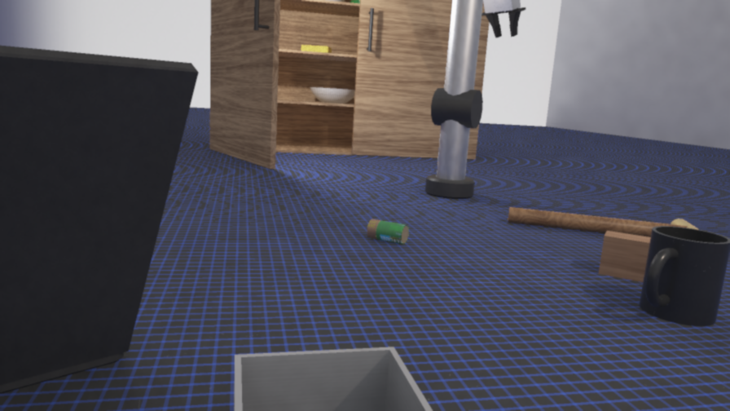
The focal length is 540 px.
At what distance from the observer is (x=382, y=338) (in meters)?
0.43

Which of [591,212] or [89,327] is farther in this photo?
[591,212]

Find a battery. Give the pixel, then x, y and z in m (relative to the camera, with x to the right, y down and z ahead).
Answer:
(388, 232), at (0.030, 0.035, 0.708)

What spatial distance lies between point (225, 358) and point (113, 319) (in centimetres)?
8.2

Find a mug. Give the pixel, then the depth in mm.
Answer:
(684, 275), 492 mm

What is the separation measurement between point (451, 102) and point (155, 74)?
0.85 metres

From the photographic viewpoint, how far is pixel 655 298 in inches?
19.01

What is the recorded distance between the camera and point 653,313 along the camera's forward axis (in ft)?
1.69

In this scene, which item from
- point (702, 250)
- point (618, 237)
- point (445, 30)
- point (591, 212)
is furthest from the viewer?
point (445, 30)

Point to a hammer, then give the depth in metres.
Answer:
(587, 222), 0.843 metres

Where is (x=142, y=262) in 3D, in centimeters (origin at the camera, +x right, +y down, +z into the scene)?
(-13.3, 3.4, 32.3)

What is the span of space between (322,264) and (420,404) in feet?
1.16

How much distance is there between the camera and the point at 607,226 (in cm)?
83.6

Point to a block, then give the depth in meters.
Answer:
[624, 255], 0.622 meters

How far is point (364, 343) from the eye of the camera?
42.0cm

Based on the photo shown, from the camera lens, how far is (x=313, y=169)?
53.71 inches

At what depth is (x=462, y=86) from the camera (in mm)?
1045

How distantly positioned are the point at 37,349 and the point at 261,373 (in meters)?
0.14

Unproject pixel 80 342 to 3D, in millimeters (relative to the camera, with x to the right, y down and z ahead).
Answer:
(-177, 85, 337)

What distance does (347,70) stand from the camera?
1.92 m

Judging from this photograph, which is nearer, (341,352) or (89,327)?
(341,352)
